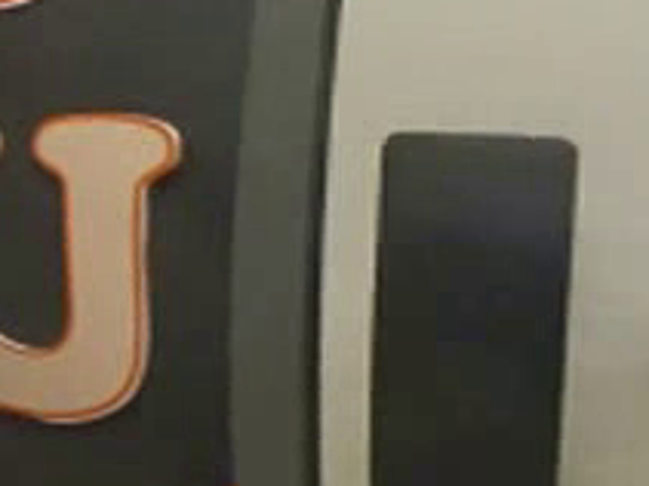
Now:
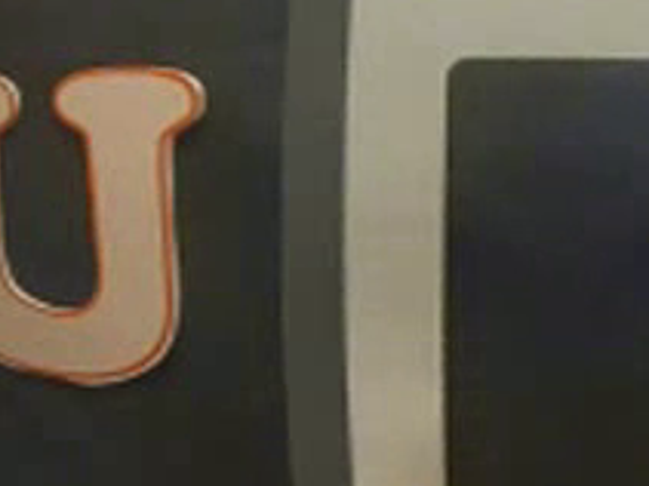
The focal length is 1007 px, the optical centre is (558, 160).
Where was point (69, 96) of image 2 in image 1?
[48, 140]
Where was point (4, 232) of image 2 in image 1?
out of view
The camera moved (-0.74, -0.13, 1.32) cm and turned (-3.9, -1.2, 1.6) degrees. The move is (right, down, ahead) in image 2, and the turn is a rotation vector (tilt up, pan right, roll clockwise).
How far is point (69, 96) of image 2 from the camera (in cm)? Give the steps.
Same point in image 1: (48, 140)
Lens distortion: too large to triangulate
Depth ≈ 73.7 cm
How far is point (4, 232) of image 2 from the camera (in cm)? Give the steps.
Same point in image 1: out of view, so can't triangulate
Depth ≈ 74.9 cm
